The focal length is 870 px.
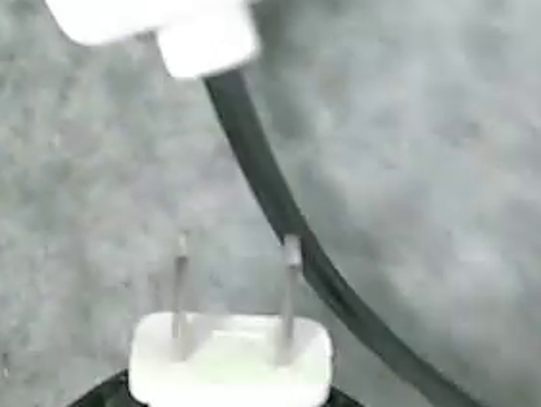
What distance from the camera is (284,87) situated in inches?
5.35

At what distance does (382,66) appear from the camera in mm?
136

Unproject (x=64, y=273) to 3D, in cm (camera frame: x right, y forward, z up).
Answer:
(-3.5, 14.5, -1.2)

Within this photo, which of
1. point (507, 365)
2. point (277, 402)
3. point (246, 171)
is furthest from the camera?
point (507, 365)

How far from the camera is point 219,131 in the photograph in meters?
0.14

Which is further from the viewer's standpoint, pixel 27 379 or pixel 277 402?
pixel 27 379

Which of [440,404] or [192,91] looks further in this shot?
[440,404]

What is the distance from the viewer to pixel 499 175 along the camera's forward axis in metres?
0.15

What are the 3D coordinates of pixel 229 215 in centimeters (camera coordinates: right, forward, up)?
(-0.7, 14.4, -0.2)

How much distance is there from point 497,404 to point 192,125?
8.0 centimetres

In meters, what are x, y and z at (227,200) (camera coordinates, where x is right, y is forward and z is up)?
(-0.007, 0.143, 0.000)

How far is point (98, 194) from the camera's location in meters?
0.14

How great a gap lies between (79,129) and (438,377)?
77mm

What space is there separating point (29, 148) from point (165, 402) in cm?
4.7

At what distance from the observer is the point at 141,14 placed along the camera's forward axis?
11.8 centimetres

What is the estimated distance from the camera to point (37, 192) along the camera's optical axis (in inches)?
5.47

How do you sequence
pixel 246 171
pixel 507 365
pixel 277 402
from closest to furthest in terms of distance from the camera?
pixel 277 402 → pixel 246 171 → pixel 507 365

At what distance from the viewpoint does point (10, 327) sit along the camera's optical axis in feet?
0.48

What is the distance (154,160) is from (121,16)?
28 millimetres

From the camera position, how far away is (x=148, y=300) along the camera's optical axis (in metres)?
0.15

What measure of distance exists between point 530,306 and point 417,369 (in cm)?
2.3

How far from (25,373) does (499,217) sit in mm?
86

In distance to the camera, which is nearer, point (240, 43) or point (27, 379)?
point (240, 43)
